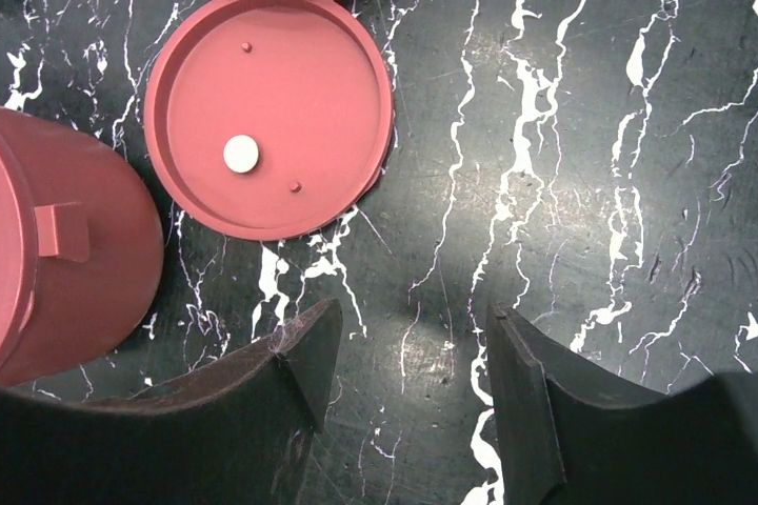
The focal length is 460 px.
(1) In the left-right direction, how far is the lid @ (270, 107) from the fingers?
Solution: Laterally, the lid @ (270, 107) lies away from the gripper tips by 86 millimeters to the left.
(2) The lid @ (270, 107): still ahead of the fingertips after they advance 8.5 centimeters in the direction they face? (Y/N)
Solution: Y.
